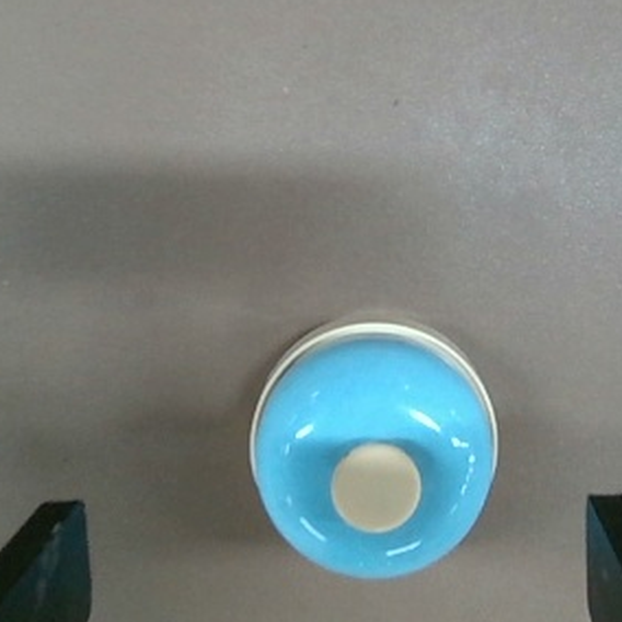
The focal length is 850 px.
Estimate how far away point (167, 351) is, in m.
0.224
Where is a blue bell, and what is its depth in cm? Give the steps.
Pixel: (375, 447)
Opposite edges: (252, 448), (496, 448)
Size in pixels = 496 - 252 = 244 px
True size ≈ 5.8 cm
Depth = focal length * true size / size in pixels = 850 * 5.8 / 244 = 20.2 cm
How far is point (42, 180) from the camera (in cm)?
22.2
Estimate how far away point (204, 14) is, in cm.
22.2
